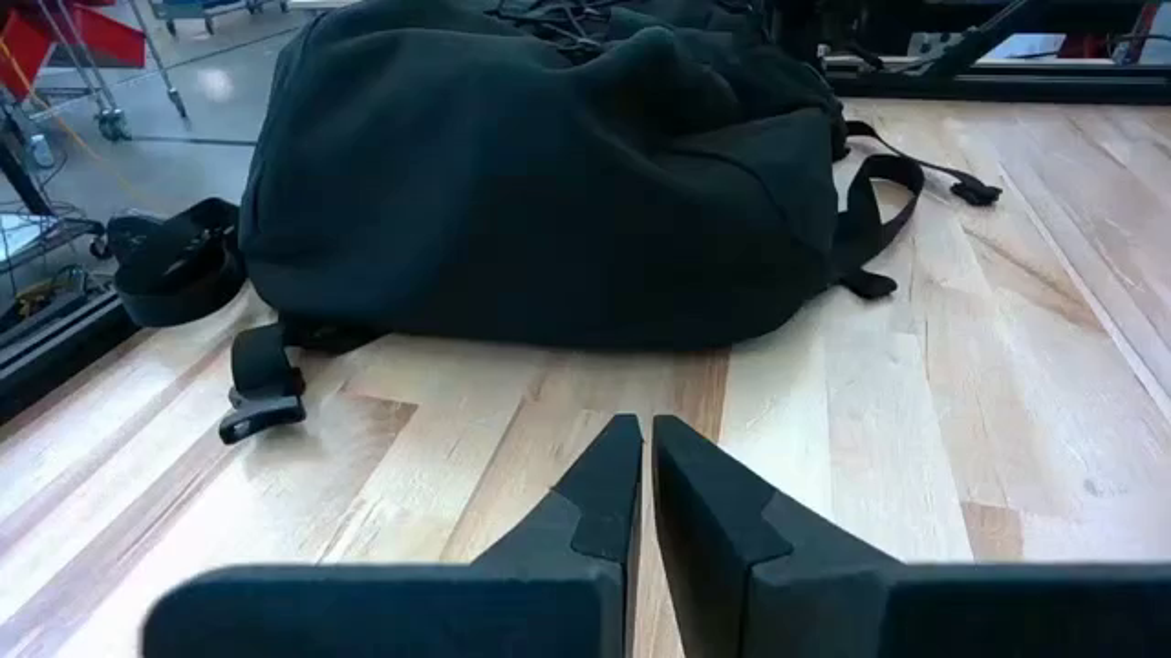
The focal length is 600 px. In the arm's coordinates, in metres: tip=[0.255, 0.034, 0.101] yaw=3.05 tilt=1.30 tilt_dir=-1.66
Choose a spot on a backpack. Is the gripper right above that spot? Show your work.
Backpack: pixel (547, 174)
Where the gripper would land: below the image
Offset right in the image ≈ -0.029 m
Offset up in the image ≈ 0.175 m
Image right, in the arm's axes = (cos(yaw), sin(yaw)) = (cos(3.05), sin(3.05)) = (-0.996, 0.091)
Image up, in the arm's axes = (-sin(yaw), cos(yaw)) = (-0.091, -0.996)
Move = offset right · image right + offset up · image up = -0.029 · (-0.996, 0.091) + 0.175 · (-0.091, -0.996) = (0.013, -0.177) m
New position = tip + move = (0.255, 0.034) + (0.013, -0.177) = (0.268, -0.143) m
Distance to move = √(0.013² + (-0.177)²) = 0.177 m
Lined up (within 0.02 m)? 0.177 ≥ 0.02, so no
